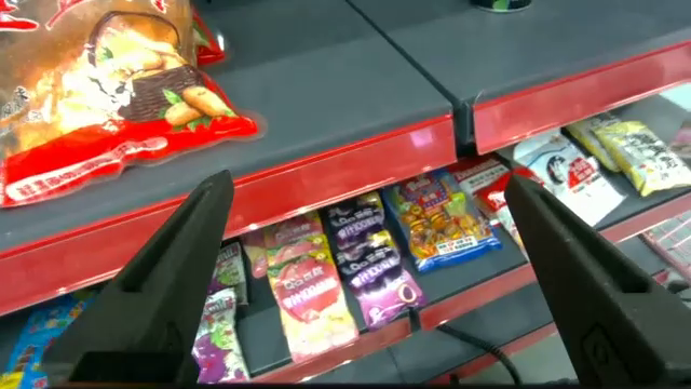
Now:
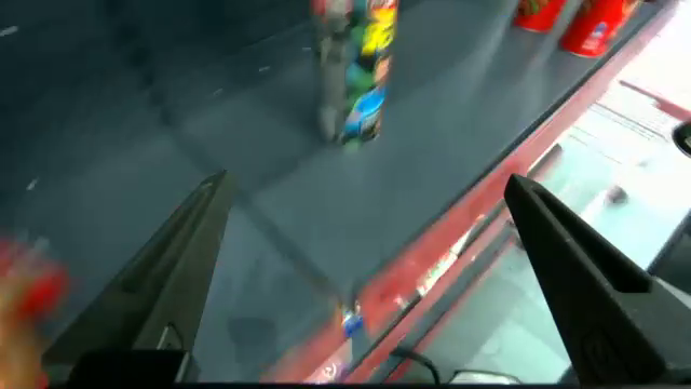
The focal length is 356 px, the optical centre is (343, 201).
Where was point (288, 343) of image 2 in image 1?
[396, 115]
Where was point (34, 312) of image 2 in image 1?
[200, 65]
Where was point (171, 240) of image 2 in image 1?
on the gripper
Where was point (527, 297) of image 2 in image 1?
hidden
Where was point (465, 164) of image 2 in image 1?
[637, 30]
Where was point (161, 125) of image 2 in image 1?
out of view
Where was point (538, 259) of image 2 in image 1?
on the gripper
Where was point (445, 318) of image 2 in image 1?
[547, 331]
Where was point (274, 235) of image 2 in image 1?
[403, 53]
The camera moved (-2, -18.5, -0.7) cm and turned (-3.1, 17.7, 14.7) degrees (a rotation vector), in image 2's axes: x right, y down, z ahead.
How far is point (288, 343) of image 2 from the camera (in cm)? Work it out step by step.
In image 1: (396, 115)
Lens distortion: small
Without the rotation = (396, 115) rotated by (3.1, -17.7, -14.7) degrees = (259, 97)
Parallax in y = 97 − 343 = -246 px
Pixels from centre = 97 − 201 = -104 px
Depth = (focal length × move down − pixels from centre × move ahead) / parallax = (356 × (-18.5) − (-104) × (-0.7)) / (-246) = (-6586 − 72.8) / (-246) = -6658.8 / (-246) = 27.1 cm
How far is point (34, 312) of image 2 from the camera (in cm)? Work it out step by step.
In image 1: (200, 65)
Lens distortion: small
Without the rotation = (200, 65) rotated by (3.1, -17.7, -14.7) degrees = (0, 77)
Parallax in y = 77 − 312 = -235 px
Pixels from centre = 77 − 201 = -124 px
Depth = (focal length × move down − pixels from centre × move ahead) / parallax = (356 × (-18.5) − (-124) × (-0.7)) / (-235) = (-6586 − 86.8) / (-235) = -6672.8 / (-235) = 28.4 cm
